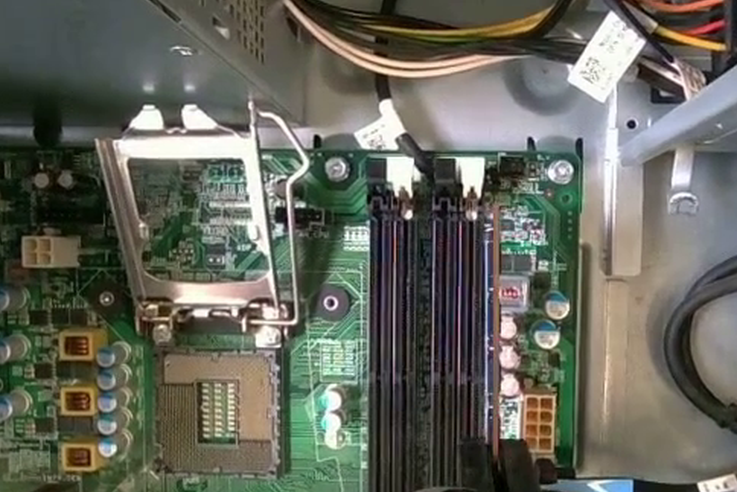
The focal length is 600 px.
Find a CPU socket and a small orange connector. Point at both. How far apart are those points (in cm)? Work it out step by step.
CPU socket: pixel (220, 408), depth ≈ 19.7 cm
Small orange connector: pixel (539, 415), depth ≈ 18.6 cm
Difference across the image ≈ 10.3 cm
Depth difference = 19.7 − 18.6 = 1.1 cm
Distance = √(difference across the image² + depth difference²) = √(10.3² + 1.1²) = 10.4 cm
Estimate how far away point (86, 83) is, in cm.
15.1
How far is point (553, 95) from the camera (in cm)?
20.1
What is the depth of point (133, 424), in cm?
19.8
